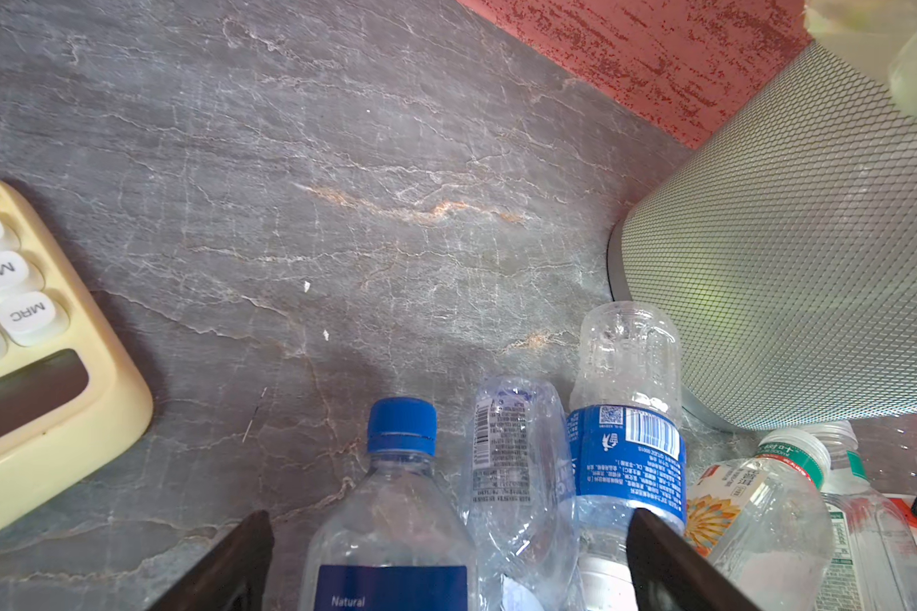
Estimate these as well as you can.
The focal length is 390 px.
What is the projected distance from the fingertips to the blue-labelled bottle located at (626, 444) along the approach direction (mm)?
About 86 mm along the axis.
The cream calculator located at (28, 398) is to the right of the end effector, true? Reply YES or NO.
NO
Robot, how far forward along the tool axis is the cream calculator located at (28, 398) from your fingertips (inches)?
Looks like 1.9 in.
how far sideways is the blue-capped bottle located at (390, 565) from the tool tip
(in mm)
That's 18 mm left.
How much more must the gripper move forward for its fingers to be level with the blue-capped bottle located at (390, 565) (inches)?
Looks like 0.6 in.
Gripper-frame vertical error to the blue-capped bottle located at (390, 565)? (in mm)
The gripper should go 37 mm down.
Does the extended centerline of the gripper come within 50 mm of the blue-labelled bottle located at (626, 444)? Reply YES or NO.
NO
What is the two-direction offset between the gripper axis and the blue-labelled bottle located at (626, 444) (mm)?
Go 93 mm right and 58 mm down.
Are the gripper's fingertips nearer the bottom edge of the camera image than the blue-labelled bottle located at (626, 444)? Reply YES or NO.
YES.
